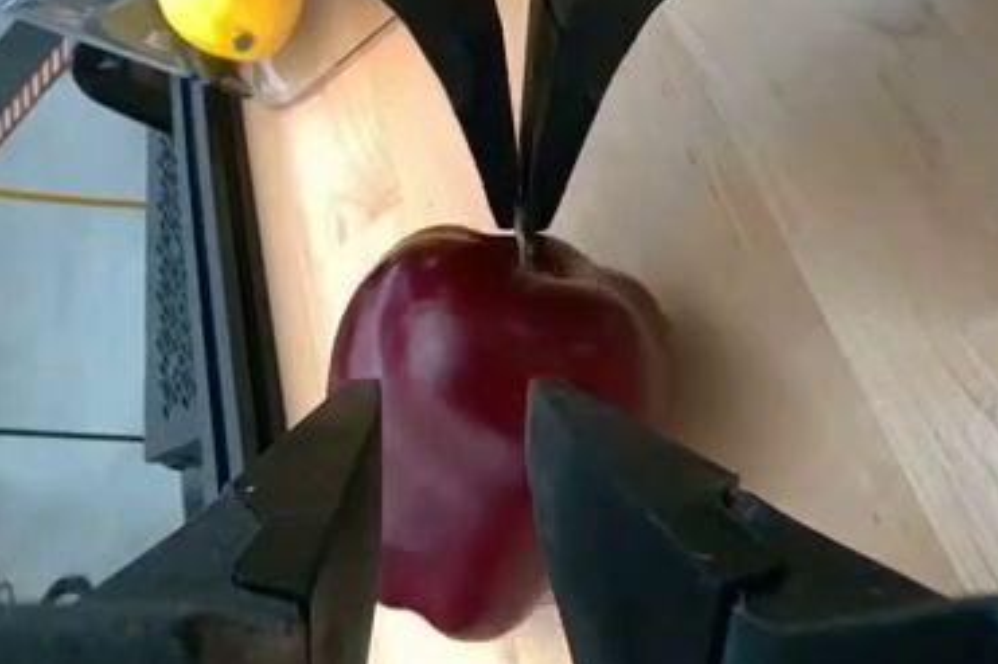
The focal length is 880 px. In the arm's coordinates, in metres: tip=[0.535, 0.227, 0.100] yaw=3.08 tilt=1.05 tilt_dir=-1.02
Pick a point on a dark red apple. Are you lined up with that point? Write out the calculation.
Dark red apple: at (480, 315)
Where the gripper would land, going straight down: (792, 514)
Offset right in the image ≈ -0.025 m
Offset up in the image ≈ 0.032 m
Image right, in the arm's axes = (cos(yaw), sin(yaw)) = (cos(3.08), sin(3.08)) = (-0.998, 0.062)
Image up, in the arm's axes = (-sin(yaw), cos(yaw)) = (-0.062, -0.998)
Move = offset right × image right + offset up × image up = -0.025 × (-0.998, 0.062) + 0.032 × (-0.062, -0.998) = (0.023, -0.033) m
New position = tip + move = (0.535, 0.227) + (0.023, -0.033) = (0.558, 0.194) m
Distance to move = √(0.023² + (-0.033)²) = 0.040 m
Lined up (within 0.02 m)? 0.040 ≥ 0.02, so no
